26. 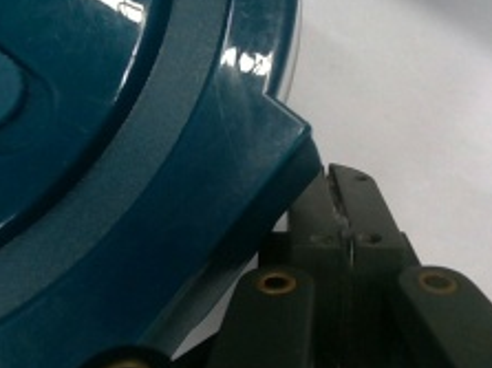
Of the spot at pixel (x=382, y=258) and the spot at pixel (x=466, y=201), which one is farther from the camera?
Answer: spot at pixel (x=466, y=201)
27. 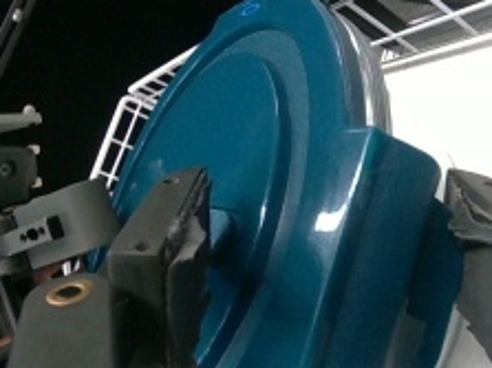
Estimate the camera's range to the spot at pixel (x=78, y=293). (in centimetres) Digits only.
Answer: 6.4
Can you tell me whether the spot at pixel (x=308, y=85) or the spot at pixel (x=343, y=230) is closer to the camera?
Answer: spot at pixel (x=343, y=230)
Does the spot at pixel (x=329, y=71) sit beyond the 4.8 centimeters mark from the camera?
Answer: yes
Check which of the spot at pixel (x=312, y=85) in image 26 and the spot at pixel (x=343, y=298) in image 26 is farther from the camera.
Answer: spot at pixel (x=312, y=85) in image 26
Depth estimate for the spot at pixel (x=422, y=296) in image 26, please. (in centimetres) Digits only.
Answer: 6.8
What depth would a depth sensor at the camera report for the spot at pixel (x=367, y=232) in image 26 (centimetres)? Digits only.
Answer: 8.3
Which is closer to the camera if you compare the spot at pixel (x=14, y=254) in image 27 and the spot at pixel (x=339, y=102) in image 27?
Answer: spot at pixel (x=339, y=102) in image 27
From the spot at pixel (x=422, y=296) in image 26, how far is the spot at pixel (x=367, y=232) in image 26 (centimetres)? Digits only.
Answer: 1.8
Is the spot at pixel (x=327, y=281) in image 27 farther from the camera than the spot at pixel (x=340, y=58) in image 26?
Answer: no
